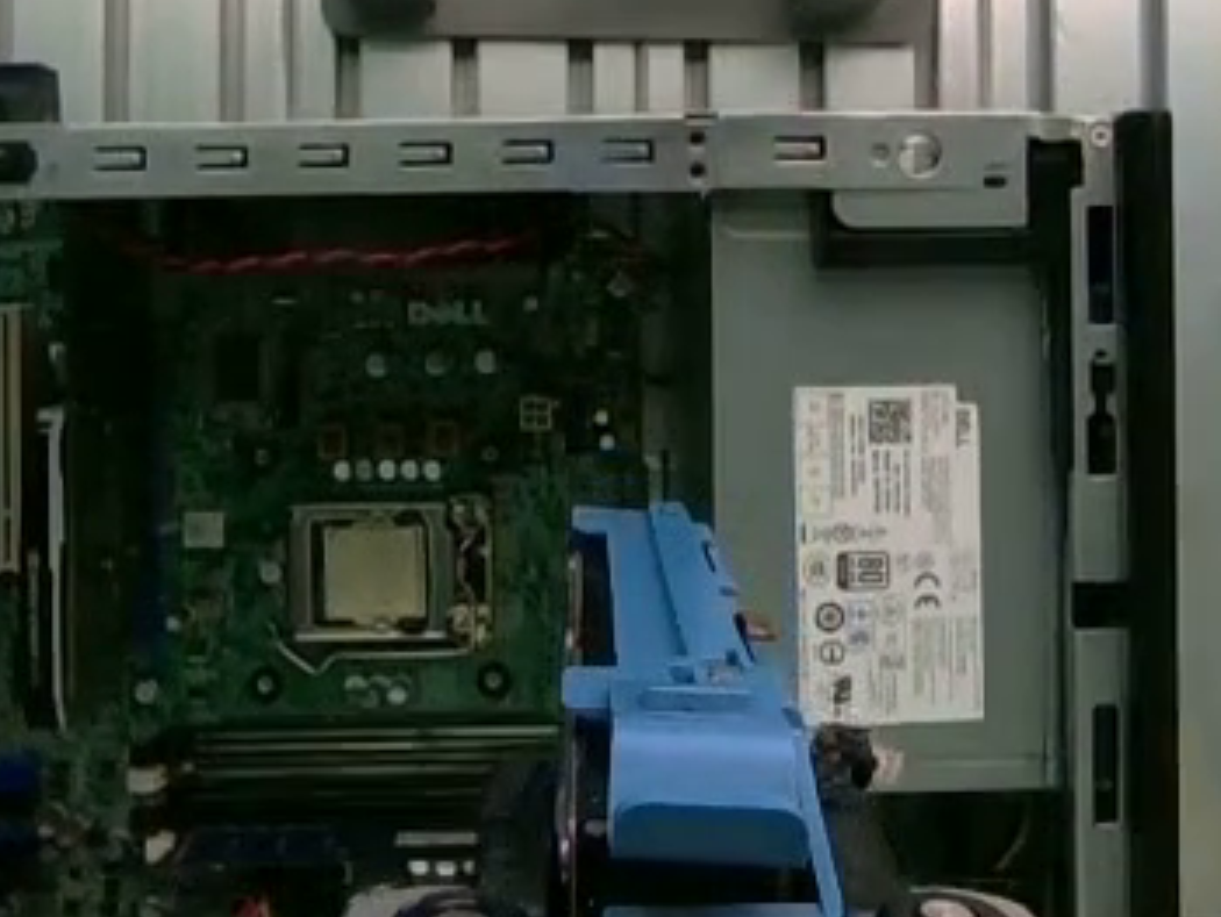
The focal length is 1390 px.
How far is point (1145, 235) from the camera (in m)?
0.31
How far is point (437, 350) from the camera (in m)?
0.45
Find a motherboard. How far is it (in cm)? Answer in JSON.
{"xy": [249, 472], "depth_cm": 45.2}
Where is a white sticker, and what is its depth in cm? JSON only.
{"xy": [884, 455], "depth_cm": 31.7}
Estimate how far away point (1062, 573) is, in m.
0.31
